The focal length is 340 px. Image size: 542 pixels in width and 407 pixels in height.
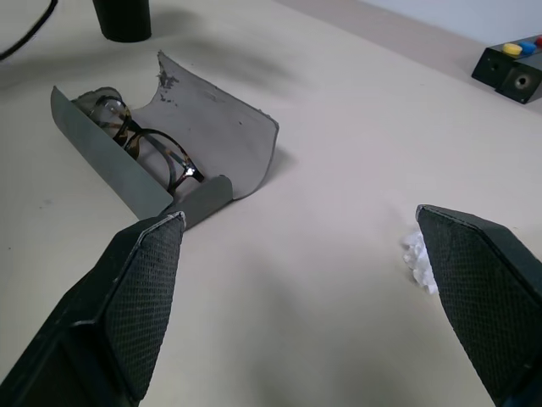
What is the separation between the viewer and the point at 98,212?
21.8cm

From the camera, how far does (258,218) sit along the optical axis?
8.91 inches

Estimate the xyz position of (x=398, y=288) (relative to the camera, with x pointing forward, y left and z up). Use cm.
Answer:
(19.5, -7.6, -5.2)

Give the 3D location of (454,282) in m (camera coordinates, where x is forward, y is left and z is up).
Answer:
(0.081, -0.045, -0.020)

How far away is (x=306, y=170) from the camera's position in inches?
10.46

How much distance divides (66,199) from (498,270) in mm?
241

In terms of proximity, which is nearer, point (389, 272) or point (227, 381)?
point (227, 381)

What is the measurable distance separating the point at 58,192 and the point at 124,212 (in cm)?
5.1

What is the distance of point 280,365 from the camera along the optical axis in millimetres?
157

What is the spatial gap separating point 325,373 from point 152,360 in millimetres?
105

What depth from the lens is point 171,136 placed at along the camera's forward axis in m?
0.269

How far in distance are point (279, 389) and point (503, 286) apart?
117 mm

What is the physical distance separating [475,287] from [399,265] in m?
0.144

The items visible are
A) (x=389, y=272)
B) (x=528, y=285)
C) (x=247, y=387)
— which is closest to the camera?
(x=528, y=285)

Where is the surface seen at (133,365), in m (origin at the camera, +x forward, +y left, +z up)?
(0.065, 0.027, -0.033)

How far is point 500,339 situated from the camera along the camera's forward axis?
0.065 meters

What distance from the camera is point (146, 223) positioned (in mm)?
83

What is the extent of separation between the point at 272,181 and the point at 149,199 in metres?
0.090

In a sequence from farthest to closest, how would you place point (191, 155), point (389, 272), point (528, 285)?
1. point (191, 155)
2. point (389, 272)
3. point (528, 285)

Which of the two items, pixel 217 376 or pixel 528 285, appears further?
pixel 217 376

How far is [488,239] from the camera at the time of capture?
7.0 cm

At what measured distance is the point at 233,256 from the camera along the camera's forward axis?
20.2cm

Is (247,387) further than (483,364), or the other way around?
(247,387)
